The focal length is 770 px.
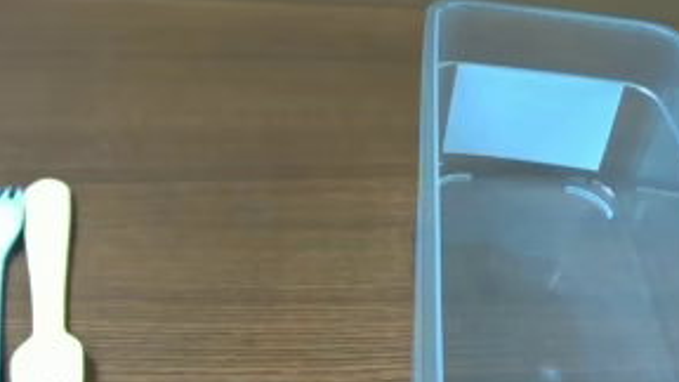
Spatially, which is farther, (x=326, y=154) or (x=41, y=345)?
(x=326, y=154)

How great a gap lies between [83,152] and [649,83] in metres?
0.305

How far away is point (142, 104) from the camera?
465mm

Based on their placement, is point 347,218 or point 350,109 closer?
point 347,218

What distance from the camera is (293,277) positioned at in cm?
35.6

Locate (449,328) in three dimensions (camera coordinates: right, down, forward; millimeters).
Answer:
(48, 60, 336)

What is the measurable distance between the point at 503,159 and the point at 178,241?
0.183 meters

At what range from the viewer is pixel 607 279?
14.52 inches

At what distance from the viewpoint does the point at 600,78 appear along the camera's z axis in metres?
0.396

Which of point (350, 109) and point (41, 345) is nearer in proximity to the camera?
point (41, 345)

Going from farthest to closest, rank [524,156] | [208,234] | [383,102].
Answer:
[383,102] > [524,156] > [208,234]

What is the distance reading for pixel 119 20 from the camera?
21.85 inches

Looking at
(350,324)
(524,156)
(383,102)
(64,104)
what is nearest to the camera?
(350,324)

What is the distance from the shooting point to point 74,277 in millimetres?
346

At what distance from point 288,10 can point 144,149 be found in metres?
0.211

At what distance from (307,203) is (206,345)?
0.105 meters

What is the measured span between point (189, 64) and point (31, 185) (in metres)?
0.152

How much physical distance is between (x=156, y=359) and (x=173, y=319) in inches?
0.85

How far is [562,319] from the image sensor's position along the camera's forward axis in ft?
1.131

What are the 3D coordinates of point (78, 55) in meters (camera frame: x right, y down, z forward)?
(-0.171, -0.090, 0.508)

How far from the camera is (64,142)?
0.427 metres

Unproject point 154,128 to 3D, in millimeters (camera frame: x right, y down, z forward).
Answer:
(-106, -36, 445)

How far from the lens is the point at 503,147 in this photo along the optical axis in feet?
1.389
